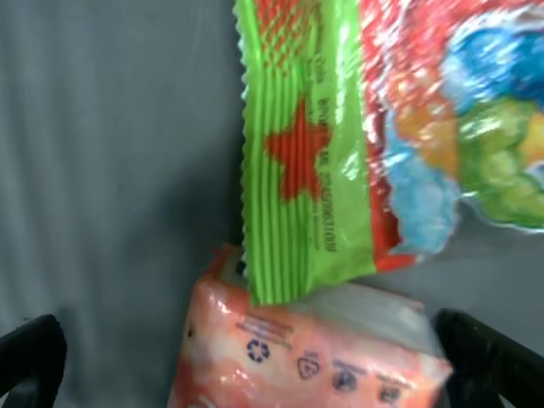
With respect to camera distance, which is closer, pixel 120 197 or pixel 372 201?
pixel 372 201

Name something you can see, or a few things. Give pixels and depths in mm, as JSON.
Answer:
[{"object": "wrapped pack", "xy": [311, 351], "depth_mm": 72}, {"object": "snack packet", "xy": [300, 147], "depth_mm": 66}]

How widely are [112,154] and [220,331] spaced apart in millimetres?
53

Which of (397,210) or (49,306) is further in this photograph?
(49,306)

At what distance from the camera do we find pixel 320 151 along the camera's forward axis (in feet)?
0.213

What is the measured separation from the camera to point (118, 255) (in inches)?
3.92

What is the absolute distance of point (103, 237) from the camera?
0.323ft

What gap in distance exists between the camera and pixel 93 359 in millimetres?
109

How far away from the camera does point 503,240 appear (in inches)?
3.61

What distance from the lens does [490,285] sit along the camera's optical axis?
9.5 centimetres

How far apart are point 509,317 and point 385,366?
1.88 inches

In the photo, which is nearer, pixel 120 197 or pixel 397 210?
pixel 397 210

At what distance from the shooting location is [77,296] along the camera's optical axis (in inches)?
4.07

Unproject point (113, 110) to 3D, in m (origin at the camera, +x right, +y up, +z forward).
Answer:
(-0.040, 0.023, 0.090)

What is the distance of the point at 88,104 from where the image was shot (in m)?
0.090

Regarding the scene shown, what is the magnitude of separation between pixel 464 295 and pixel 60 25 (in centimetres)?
12.1

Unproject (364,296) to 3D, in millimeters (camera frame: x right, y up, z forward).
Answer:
(21, -21, 86)

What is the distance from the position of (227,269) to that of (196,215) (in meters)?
0.020
